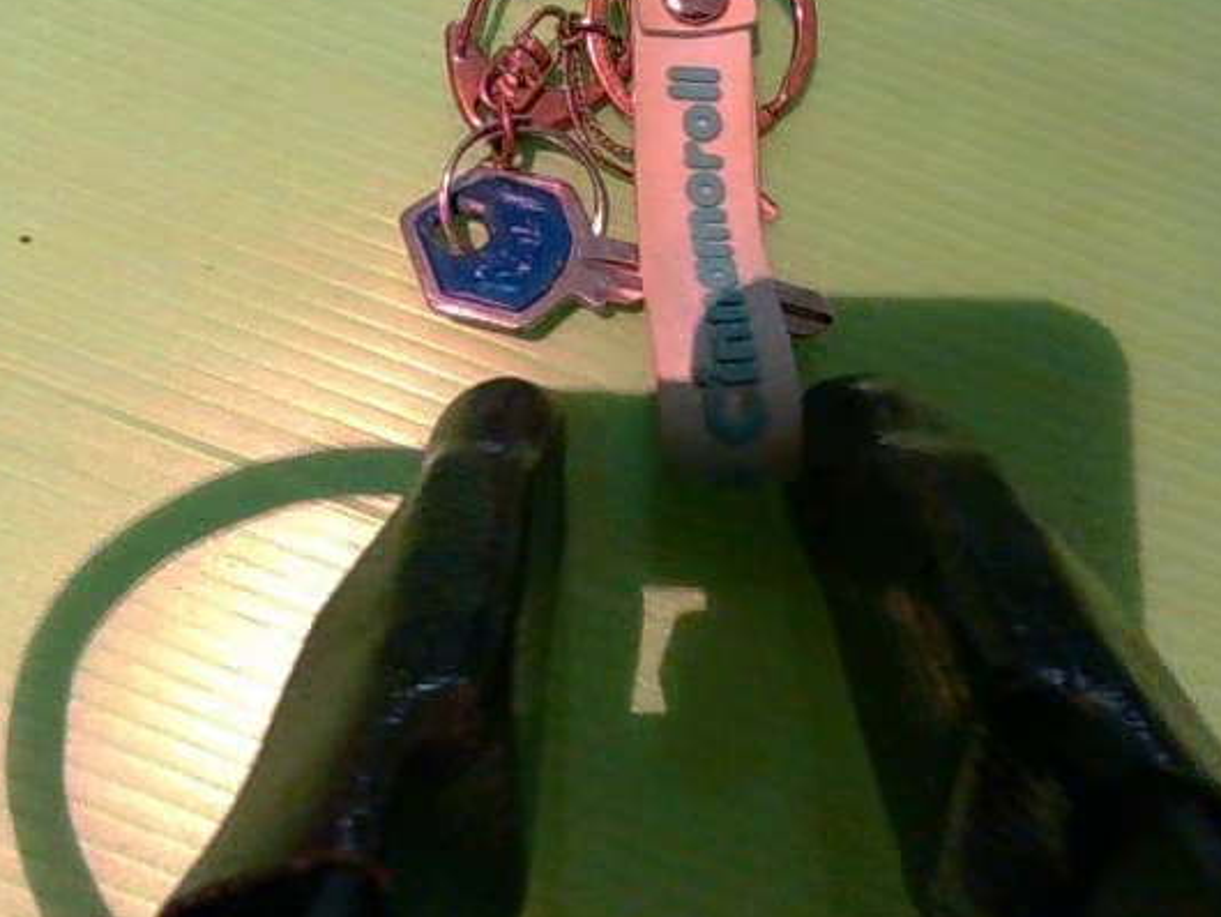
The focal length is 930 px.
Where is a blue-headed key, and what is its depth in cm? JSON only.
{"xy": [542, 266], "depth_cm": 10.7}
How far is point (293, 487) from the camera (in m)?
0.106
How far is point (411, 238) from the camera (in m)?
0.108
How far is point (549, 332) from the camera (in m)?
0.110
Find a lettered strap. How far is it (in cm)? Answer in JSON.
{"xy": [722, 342], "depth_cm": 10.0}
